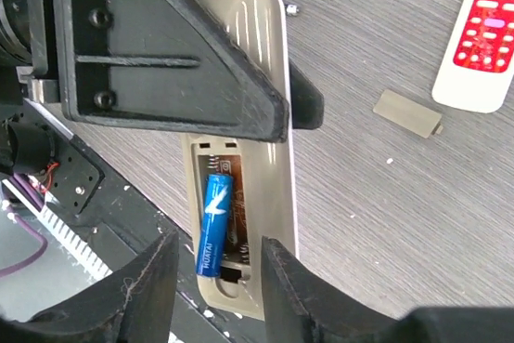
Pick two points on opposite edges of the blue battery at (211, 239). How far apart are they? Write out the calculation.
True size ≈ 4.2 cm
Endpoints: (207, 276), (220, 174)
Size in the image = √((220 − 207)² + (276 − 174)²) = 103 px
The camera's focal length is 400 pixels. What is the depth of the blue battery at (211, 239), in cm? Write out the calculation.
Distance from the camera = focal length × true size / size in the image = 400 × 4.2 / 103 = 16.3 cm
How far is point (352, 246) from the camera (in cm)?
39.2
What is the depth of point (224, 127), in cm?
13.7
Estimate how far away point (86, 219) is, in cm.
50.6
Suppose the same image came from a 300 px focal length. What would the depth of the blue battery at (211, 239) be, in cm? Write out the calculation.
Distance from the camera = focal length × true size / size in the image = 300 × 4.2 / 103 = 12.2 cm
